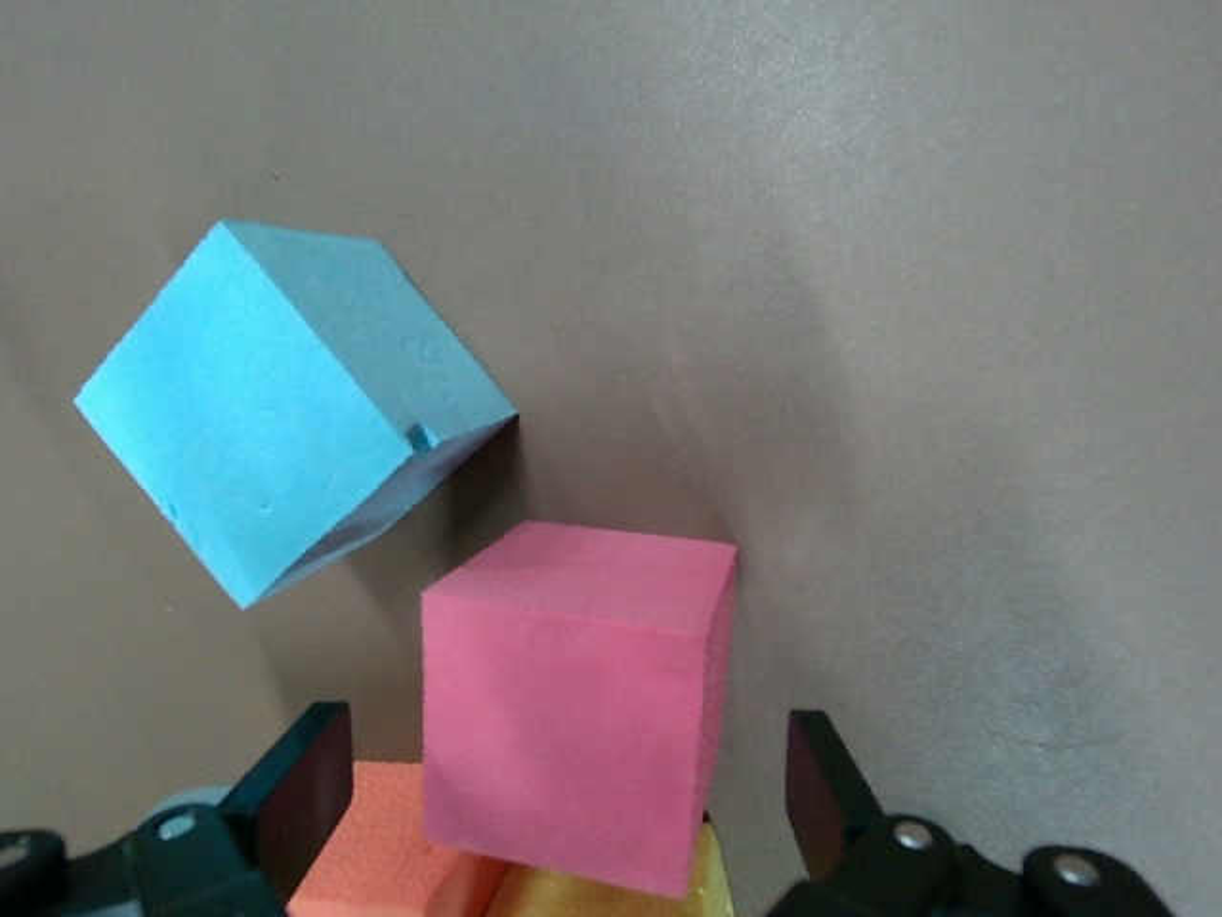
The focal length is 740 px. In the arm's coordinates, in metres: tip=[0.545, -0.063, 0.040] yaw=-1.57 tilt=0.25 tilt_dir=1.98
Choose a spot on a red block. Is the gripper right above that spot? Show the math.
Red block: pixel (575, 700)
Spot straight below the gripper: (570, 746)
Offset right in the picture ≈ 0.005 m
Offset up in the picture ≈ 0.017 m
Picture right, in the arm's axes = (cos(yaw), sin(yaw)) = (cos(-1.57), sin(-1.57)) = (0.001, -1.000)
Picture up, in the arm's axes = (-sin(yaw), cos(yaw)) = (1.000, 0.001)
Move = offset right × picture right + offset up × picture up = 0.005 × (0.001, -1.000) + 0.017 × (1.000, 0.001) = (0.017, -0.005) m
Goal = tip + move = (0.545, -0.063) + (0.017, -0.005) = (0.562, -0.068) m
Length of the move = √(0.017² + (-0.005)²) = 0.018 m
Lined up (within 0.02 m)? 0.018 < 0.02, so yes
